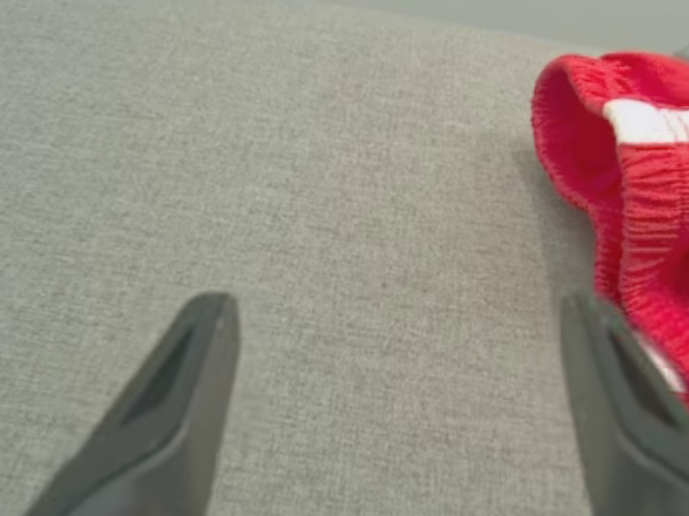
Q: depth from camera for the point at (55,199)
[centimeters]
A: 25.1cm
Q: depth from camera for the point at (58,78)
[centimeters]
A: 30.4cm
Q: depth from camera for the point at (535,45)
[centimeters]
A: 40.8cm
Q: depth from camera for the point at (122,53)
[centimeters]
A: 32.3cm
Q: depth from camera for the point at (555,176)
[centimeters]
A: 26.6cm
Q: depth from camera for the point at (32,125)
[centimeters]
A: 28.0cm
